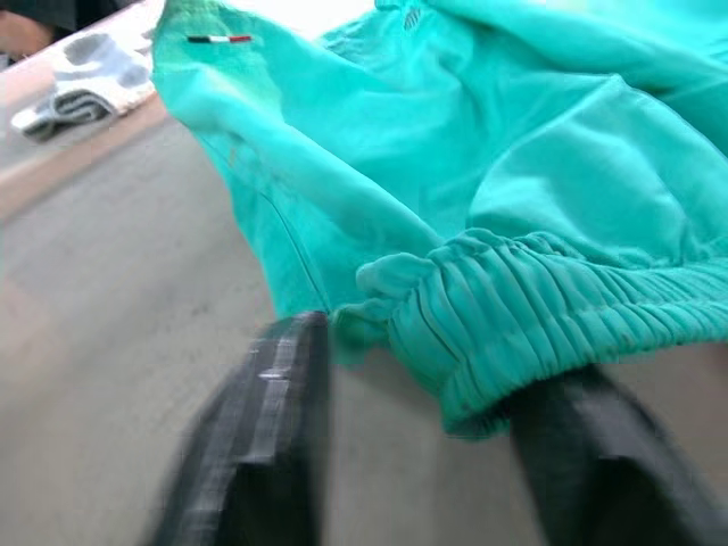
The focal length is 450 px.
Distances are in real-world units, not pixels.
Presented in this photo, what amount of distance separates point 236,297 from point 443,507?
118mm

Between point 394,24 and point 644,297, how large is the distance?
0.760 ft

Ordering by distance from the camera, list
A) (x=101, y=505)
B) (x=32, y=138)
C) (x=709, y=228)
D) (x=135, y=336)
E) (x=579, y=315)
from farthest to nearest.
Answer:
(x=32, y=138), (x=135, y=336), (x=101, y=505), (x=709, y=228), (x=579, y=315)

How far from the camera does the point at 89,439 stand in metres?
0.17

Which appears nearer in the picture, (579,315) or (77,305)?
(579,315)

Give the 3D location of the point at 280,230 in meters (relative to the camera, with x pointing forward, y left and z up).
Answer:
(0.155, 0.029, 0.014)

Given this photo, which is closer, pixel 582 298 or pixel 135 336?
pixel 582 298

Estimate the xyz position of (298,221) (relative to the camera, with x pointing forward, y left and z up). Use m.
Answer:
(0.147, 0.022, 0.016)

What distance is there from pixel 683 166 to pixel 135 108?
0.38 m

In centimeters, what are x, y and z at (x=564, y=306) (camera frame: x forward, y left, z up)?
(6.9, -3.1, -0.6)

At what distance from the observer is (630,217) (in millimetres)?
95

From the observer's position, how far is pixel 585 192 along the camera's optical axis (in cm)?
9.9

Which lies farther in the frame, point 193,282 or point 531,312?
point 193,282

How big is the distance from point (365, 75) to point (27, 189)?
26.3 centimetres

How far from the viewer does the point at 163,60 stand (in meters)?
0.23

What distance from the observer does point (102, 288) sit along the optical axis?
8.76 inches

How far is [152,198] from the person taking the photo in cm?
26.4

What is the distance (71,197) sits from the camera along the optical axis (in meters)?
0.29

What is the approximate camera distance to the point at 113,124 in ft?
1.14

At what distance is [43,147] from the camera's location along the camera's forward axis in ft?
1.17

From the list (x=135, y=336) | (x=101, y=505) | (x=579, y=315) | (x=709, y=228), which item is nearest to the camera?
(x=579, y=315)

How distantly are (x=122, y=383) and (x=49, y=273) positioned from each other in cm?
10.9
